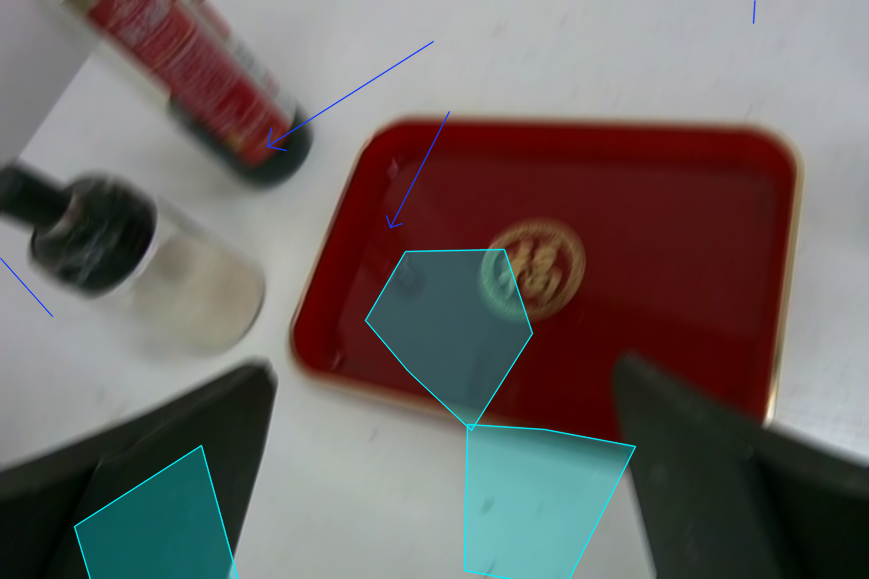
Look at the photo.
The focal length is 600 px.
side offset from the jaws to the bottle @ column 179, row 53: 14.2 cm left.
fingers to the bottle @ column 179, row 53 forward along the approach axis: 21.6 cm.
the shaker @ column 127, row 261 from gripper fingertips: 21.1 cm.
